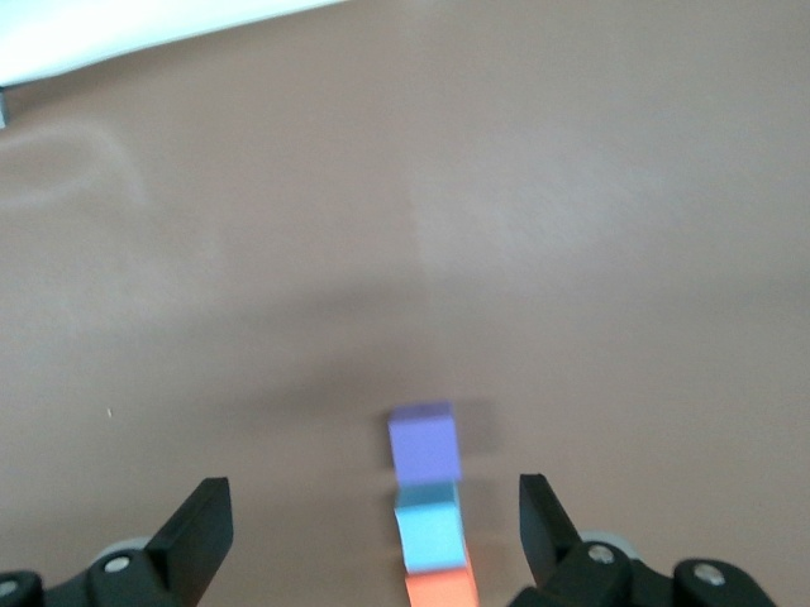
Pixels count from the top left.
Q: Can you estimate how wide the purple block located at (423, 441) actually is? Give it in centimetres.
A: 6.3 centimetres
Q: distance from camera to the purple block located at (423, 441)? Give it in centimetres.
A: 46.1 centimetres
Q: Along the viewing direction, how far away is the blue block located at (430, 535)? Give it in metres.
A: 0.470 metres
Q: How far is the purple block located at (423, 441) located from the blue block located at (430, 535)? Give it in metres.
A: 0.094 metres
